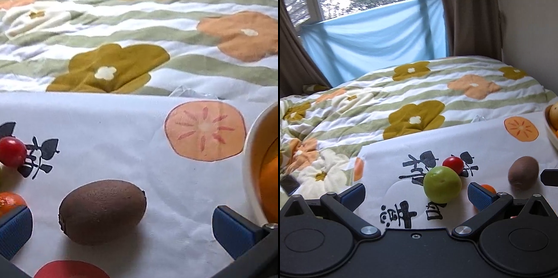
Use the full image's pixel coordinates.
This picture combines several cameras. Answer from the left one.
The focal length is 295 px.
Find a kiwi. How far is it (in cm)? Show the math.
Pixel: (103, 211)
Opposite edges: (59, 220), (146, 203)
Apparent span = √((146 - 59)² + (220 - 203)²) = 89 px
True span ≈ 6.6 cm
Distance from the camera = focal length × true span / apparent span = 295 × 6.6 / 89 = 21.9 cm
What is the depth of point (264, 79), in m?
0.592
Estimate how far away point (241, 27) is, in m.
0.736
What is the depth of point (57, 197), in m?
0.253
